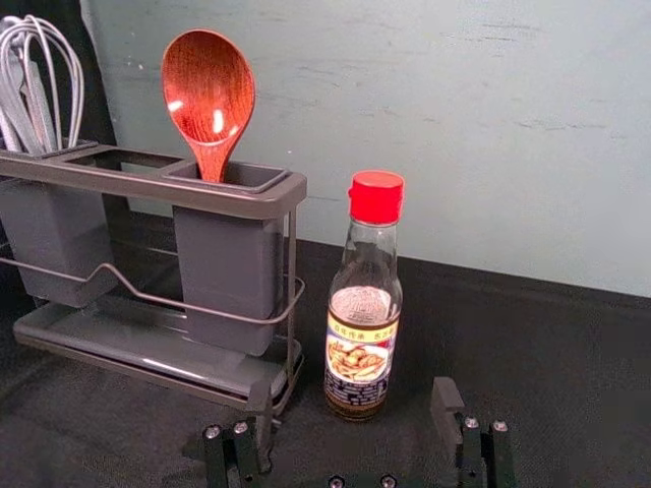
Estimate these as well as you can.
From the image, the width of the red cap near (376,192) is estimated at 2.8 cm.
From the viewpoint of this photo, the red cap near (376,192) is 21.2 cm away.
